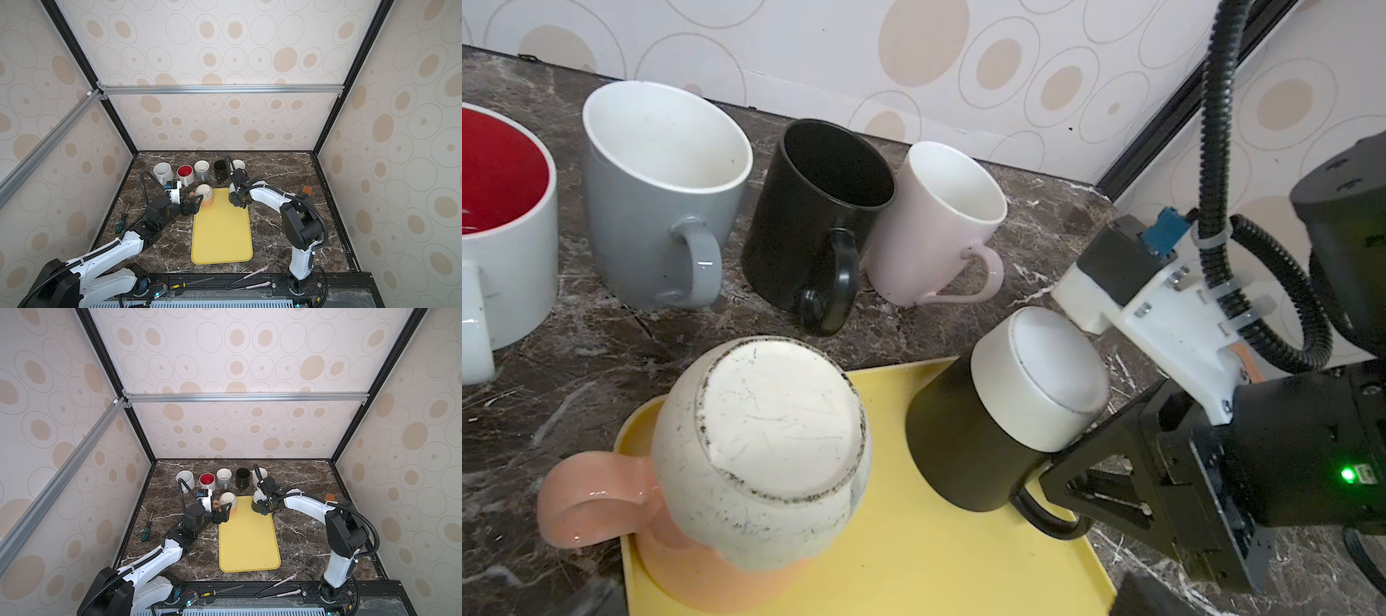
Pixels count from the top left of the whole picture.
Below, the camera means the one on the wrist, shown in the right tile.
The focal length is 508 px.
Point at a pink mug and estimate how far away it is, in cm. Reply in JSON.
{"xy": [764, 449], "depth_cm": 18.5}
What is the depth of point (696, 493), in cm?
17.2
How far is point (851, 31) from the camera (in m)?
0.514
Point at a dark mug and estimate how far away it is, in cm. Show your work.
Pixel: (975, 444)
Edges: (993, 509), (1020, 309)
Size in the image = sqrt((1020 - 993)^2 + (509 - 309)^2) = 202 px
True size ≈ 11.5 cm
Depth = focal length * true size / size in the image = 508 * 11.5 / 202 = 28.9 cm
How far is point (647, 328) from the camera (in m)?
0.303
